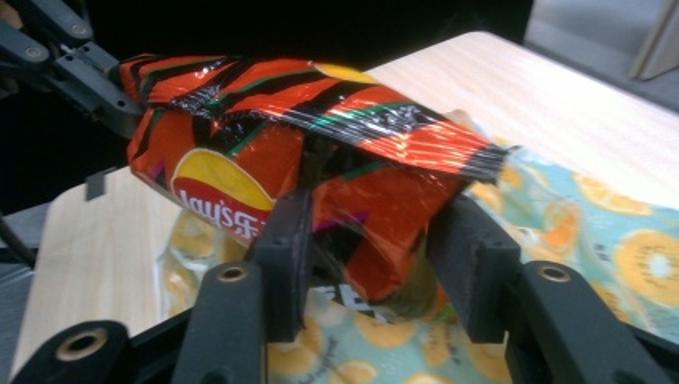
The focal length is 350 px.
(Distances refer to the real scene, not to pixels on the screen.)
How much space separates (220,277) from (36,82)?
159 mm

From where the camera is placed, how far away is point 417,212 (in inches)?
3.62

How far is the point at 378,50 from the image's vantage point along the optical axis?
49.13 inches

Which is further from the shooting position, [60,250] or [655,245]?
[60,250]

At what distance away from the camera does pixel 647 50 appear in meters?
1.251

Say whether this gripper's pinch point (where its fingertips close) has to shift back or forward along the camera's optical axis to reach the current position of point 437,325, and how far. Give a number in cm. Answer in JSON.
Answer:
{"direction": "forward", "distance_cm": 10.9}

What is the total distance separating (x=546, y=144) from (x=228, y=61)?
0.298m

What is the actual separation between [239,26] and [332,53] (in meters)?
0.322

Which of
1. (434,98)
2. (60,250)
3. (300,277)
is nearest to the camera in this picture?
(300,277)

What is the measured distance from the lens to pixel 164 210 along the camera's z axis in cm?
34.2

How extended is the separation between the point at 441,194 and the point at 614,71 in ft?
5.789

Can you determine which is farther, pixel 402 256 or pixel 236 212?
pixel 236 212

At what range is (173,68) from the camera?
14.7 cm

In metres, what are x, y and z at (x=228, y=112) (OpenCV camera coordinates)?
(-0.034, -0.024, 0.107)

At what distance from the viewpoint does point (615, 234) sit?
23.0 cm

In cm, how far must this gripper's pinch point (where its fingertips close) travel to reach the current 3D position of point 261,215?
3.8

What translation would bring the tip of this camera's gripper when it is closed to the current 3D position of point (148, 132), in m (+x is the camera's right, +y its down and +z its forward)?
(-0.089, -0.032, 0.032)

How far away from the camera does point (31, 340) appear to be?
268 millimetres

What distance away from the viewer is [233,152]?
11.7cm

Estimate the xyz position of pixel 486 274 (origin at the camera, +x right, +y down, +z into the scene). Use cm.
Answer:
(3.1, 1.7, 7.3)

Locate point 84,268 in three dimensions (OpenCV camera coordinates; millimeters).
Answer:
(-228, 68, 309)

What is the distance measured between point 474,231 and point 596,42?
1.988 meters

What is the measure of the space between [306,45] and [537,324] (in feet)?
3.831

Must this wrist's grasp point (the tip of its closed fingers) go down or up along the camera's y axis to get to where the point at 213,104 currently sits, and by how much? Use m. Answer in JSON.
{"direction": "up", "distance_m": 0.035}

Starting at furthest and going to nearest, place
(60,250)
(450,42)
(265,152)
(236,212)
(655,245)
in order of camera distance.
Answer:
(450,42) > (60,250) > (655,245) > (236,212) > (265,152)

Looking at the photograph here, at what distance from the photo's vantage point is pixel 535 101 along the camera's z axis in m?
0.368

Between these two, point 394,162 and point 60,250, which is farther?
point 60,250
